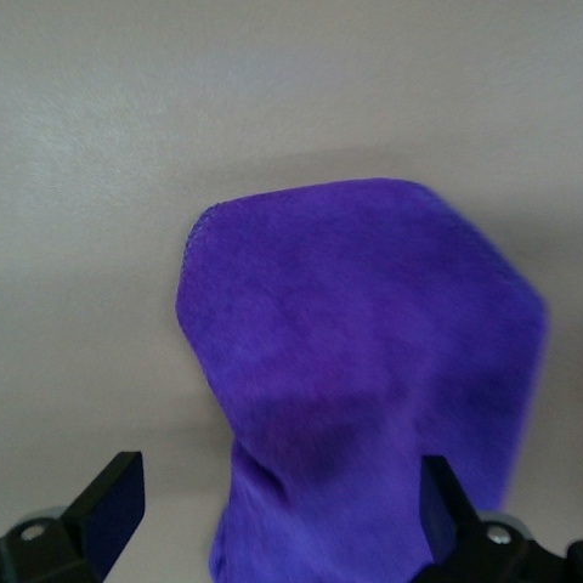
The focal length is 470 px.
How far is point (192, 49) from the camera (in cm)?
18.1
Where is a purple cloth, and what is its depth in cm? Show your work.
Position in the image: (364, 334)
Edge pixels: (219, 402), (535, 360)
Size in the image = sqrt((535 - 219)**2 + (402 - 360)**2) = 319 px
Real size ~ 13.7 cm
Distance = focal length * real size / size in the image = 470 * 13.7 / 319 = 20.2 cm
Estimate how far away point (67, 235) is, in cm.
19.7
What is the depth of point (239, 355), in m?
0.19
